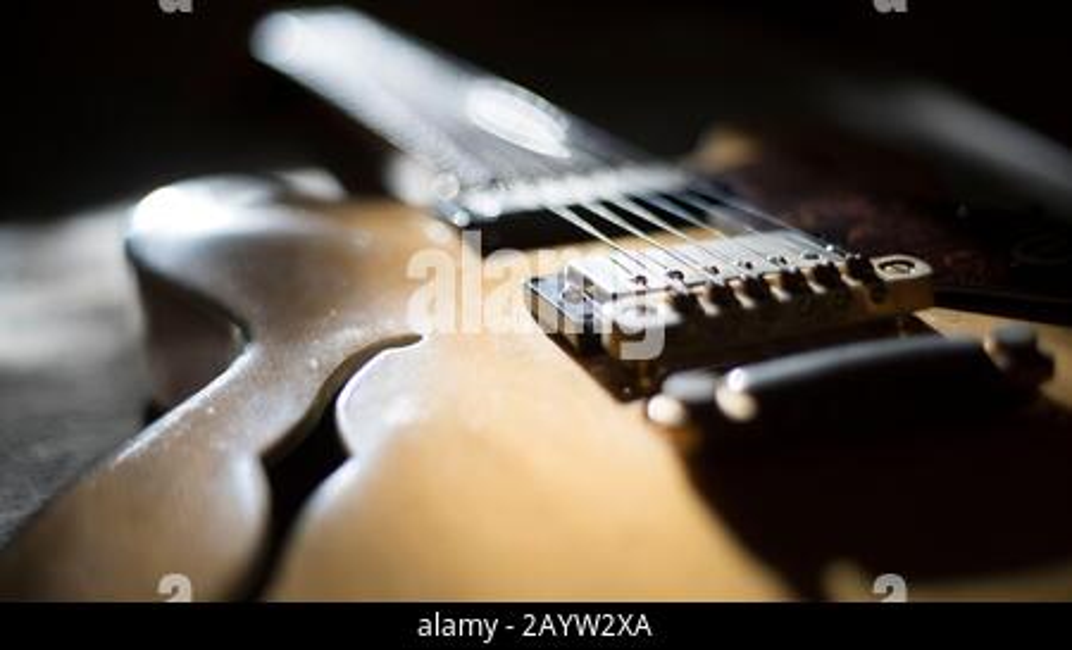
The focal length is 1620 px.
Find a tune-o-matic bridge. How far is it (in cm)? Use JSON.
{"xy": [720, 296], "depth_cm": 37.7}
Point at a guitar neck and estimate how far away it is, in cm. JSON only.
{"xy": [434, 101], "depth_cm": 55.2}
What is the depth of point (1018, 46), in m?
0.718
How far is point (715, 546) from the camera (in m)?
0.322
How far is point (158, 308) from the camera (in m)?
0.441
